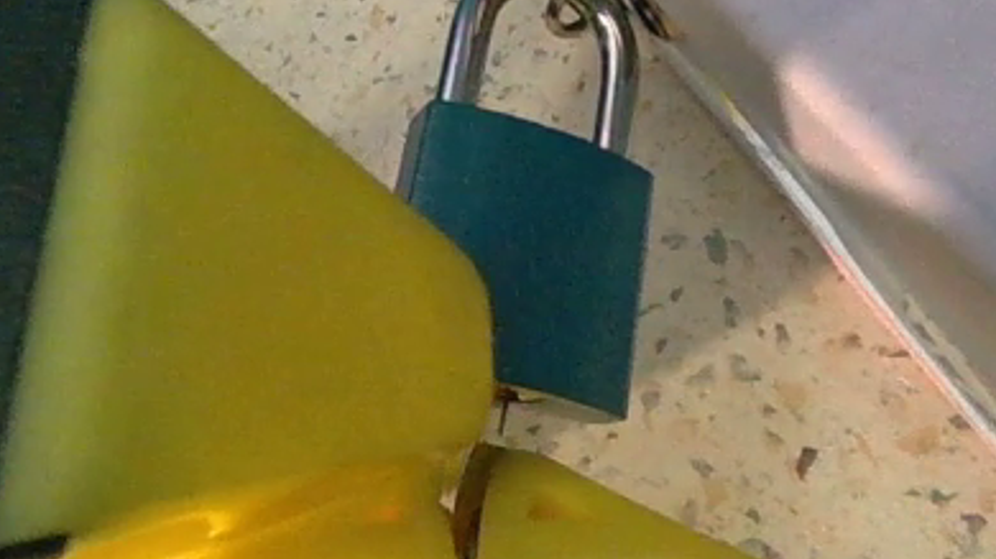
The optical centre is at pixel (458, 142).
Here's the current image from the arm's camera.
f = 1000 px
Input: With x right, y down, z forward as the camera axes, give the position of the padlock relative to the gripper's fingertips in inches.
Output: (0.2, -1.2, -0.2)
